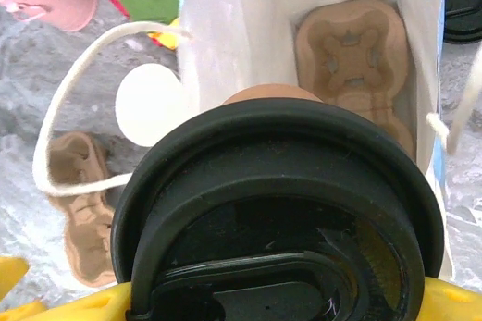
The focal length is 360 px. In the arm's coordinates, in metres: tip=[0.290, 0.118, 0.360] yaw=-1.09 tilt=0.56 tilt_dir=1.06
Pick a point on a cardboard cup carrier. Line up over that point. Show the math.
Cardboard cup carrier: at (350, 54)
Going straight down, the gripper lands at: (276, 301)
Offset right in the picture ≈ -0.013 m (as if seen from straight overhead; perspective puts the point's pixel right of the landing spot)
Offset up in the picture ≈ 0.155 m
Picture right, in the arm's axes = (cos(yaw), sin(yaw)) = (cos(-1.09), sin(-1.09)) = (0.462, -0.887)
Picture up, in the arm's axes = (-sin(yaw), cos(yaw)) = (0.887, 0.462)
Move = offset right · picture right + offset up · picture up = -0.013 · (0.462, -0.887) + 0.155 · (0.887, 0.462) = (0.131, 0.083) m
Target = tip + move = (0.290, 0.118) + (0.131, 0.083) = (0.421, 0.201) m
Distance to move = √(0.131² + 0.083²) = 0.155 m
Lined up before moving (within 0.02 m)? 0.155 ≥ 0.02, so no
